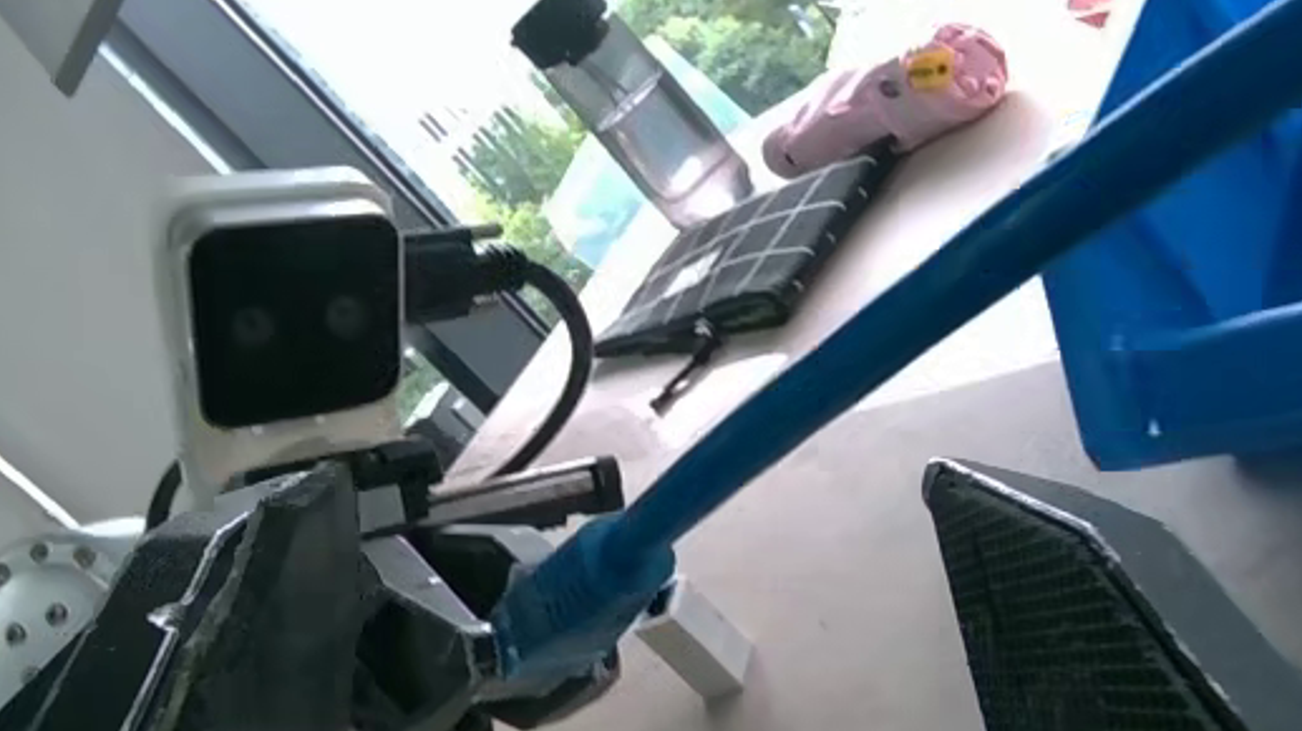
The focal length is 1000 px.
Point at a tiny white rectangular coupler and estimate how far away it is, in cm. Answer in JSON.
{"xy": [688, 638], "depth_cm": 30.4}
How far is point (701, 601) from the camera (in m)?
0.31
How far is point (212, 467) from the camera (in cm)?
20.8
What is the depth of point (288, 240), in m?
0.20
